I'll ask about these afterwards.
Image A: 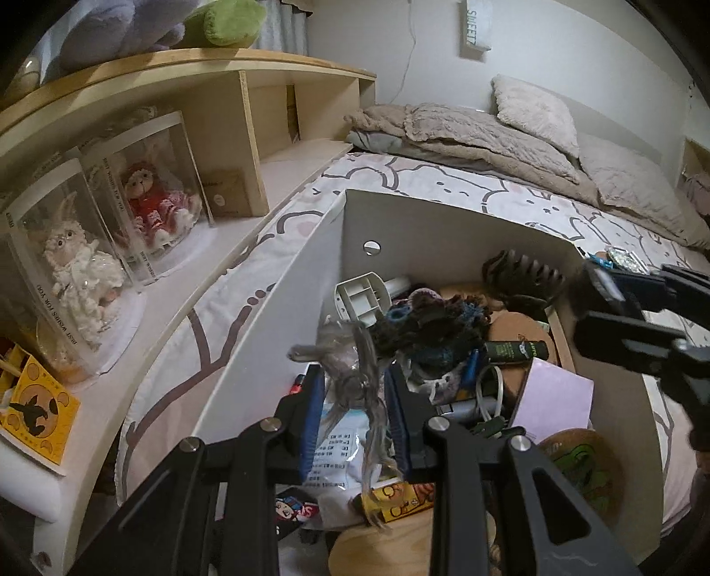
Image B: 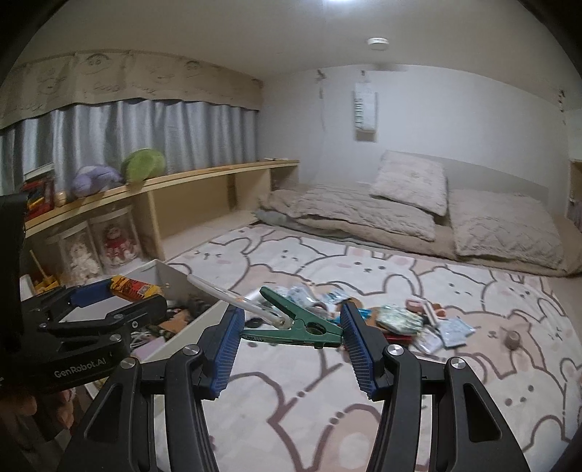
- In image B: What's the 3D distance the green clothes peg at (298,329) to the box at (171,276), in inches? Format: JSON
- {"value_in": 19.0}
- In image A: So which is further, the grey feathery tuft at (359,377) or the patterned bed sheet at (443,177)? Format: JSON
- {"value": "patterned bed sheet"}
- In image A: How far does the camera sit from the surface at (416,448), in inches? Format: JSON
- {"value_in": 2.8}
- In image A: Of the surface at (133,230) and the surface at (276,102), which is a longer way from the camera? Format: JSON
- {"value": "surface at (276,102)"}
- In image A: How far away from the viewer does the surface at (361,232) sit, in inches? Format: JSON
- {"value_in": 11.3}
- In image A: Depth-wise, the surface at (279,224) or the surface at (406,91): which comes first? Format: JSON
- {"value": "surface at (279,224)"}
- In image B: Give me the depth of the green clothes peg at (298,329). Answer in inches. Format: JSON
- {"value_in": 4.1}
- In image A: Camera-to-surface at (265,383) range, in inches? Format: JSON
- {"value_in": 5.9}
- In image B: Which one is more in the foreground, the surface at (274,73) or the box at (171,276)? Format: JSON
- {"value": "box at (171,276)"}
